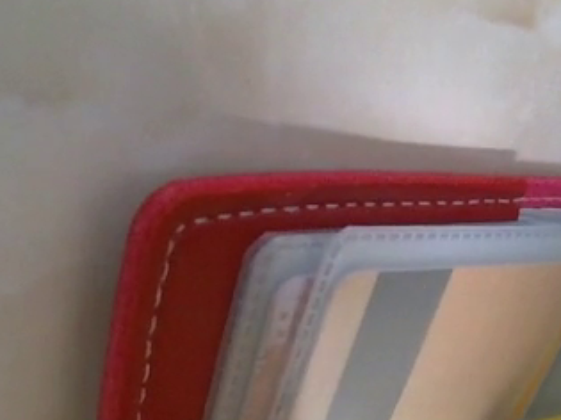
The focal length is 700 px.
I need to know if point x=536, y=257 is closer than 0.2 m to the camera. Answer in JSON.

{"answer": true}

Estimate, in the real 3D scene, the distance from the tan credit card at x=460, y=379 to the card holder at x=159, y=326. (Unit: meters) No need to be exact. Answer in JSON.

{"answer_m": 0.05}

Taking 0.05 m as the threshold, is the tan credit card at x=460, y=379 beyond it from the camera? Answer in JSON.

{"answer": true}

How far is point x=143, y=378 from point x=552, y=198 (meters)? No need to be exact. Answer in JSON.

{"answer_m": 0.06}

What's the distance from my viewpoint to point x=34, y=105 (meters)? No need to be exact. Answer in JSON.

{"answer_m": 0.06}

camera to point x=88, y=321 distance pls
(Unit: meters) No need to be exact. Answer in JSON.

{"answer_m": 0.07}

